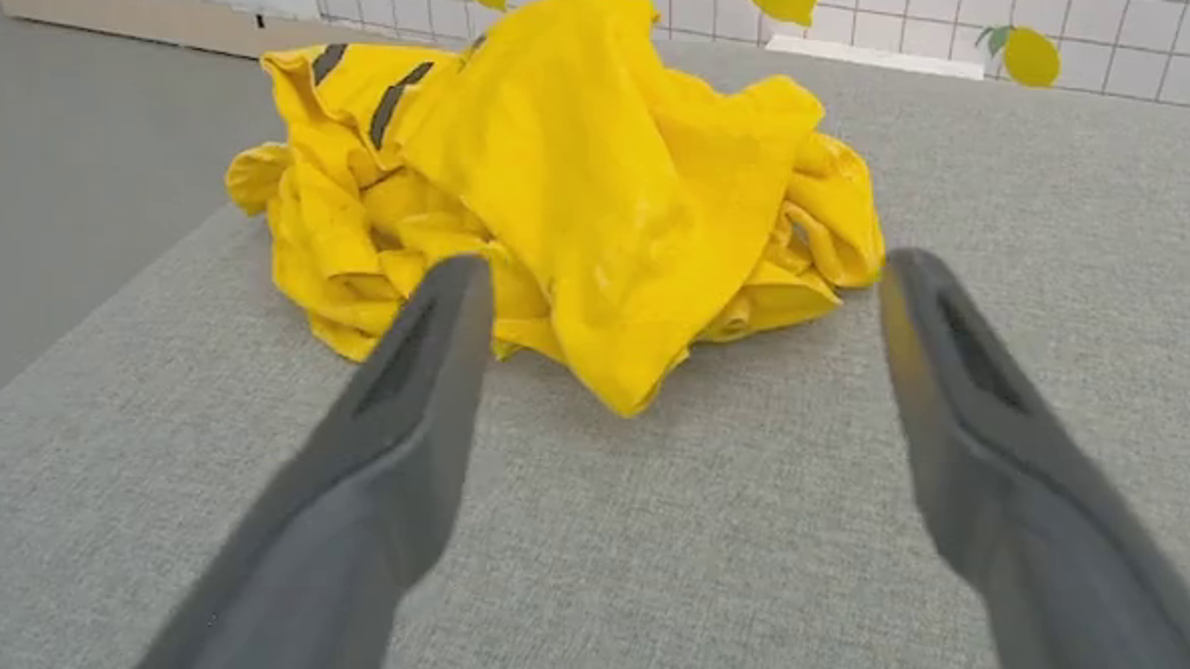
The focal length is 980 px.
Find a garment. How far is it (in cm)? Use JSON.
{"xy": [654, 197], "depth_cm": 27.0}
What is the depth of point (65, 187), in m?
1.089
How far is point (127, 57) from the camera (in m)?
1.335
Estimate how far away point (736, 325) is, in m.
0.292
